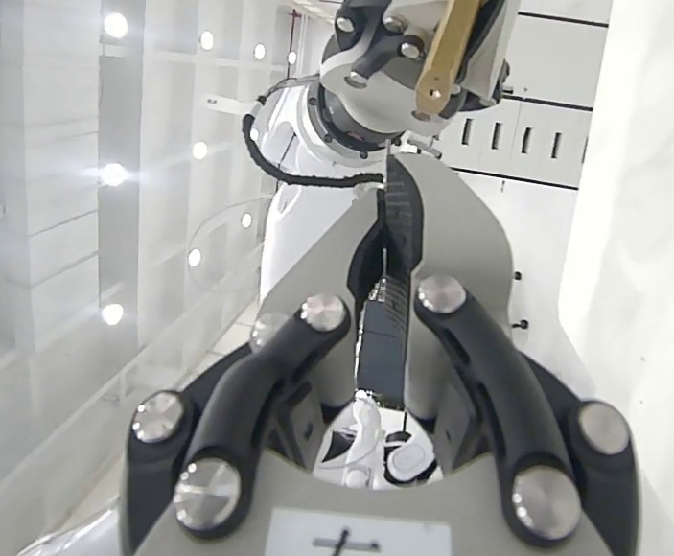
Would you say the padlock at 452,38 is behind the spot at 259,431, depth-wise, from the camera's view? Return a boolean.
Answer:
True
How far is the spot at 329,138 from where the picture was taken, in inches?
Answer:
Approx. 10.1 inches
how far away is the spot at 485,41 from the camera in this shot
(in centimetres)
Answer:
Approx. 13.9 centimetres
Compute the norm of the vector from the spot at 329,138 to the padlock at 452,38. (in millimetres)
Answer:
Approx. 130 millimetres
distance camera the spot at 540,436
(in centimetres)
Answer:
Approx. 6.7 centimetres
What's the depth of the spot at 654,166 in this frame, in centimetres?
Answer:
Approx. 33.6 centimetres
